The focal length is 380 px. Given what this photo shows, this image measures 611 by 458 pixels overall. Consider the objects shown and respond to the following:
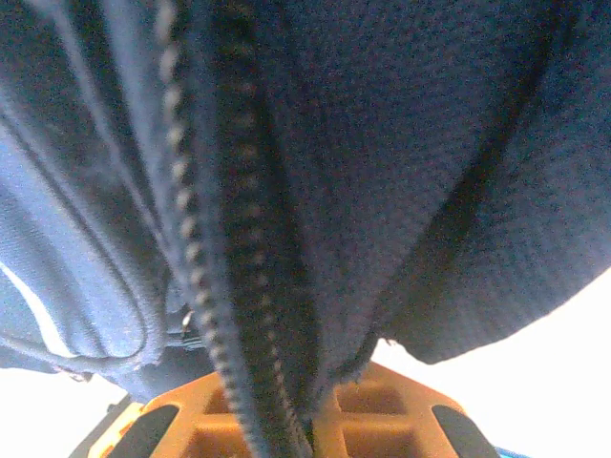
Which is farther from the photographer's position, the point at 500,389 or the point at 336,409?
the point at 500,389

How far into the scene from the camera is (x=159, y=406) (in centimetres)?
6.3

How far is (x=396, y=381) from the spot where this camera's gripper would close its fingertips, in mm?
28

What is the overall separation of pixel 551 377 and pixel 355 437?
12.2 centimetres

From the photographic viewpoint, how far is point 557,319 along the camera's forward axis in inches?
4.94

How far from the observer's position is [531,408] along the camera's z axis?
15.6cm

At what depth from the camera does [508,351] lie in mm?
142

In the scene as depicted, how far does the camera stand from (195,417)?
6.0cm

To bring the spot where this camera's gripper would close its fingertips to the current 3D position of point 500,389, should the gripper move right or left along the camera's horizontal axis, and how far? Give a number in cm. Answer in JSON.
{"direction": "right", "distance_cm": 8.2}

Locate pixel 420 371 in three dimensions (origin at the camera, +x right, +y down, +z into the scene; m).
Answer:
(0.052, 0.065, 0.167)

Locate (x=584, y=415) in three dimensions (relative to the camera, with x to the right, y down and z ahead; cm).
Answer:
(11.1, 7.4, 14.7)

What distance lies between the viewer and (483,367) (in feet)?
0.497

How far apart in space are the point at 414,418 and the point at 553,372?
113mm

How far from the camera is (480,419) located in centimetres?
17.1

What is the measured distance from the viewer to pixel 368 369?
3.02 inches

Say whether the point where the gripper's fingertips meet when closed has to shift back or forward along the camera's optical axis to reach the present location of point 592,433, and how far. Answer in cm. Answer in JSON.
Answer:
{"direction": "forward", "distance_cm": 5.7}

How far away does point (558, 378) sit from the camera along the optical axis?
141 millimetres

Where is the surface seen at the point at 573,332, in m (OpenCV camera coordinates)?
(0.091, 0.036, 0.126)

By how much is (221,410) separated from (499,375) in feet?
0.417

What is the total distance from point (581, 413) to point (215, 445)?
0.512ft

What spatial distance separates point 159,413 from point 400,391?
4.2cm

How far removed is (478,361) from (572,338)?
35 millimetres

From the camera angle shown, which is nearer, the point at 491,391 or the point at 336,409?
the point at 336,409

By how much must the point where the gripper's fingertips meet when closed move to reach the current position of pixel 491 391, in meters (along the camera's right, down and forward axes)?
(0.079, 0.036, 0.064)
